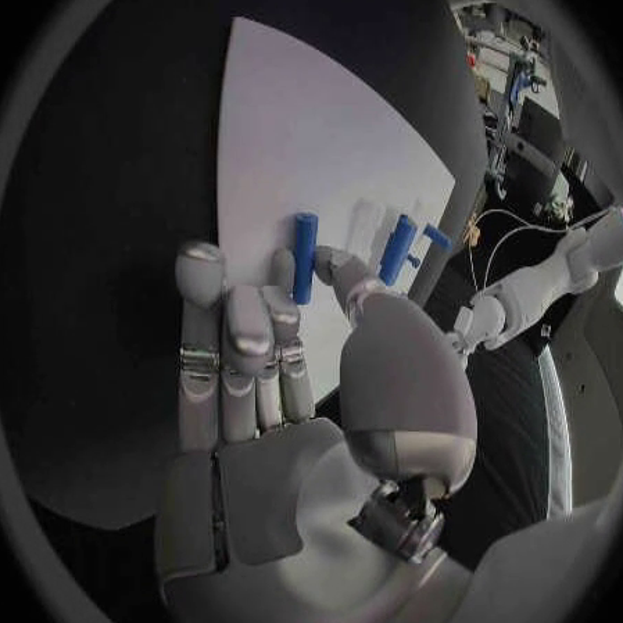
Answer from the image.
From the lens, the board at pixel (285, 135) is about 3 in away.
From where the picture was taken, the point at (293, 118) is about 3 in away.
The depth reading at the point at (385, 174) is 6 in.
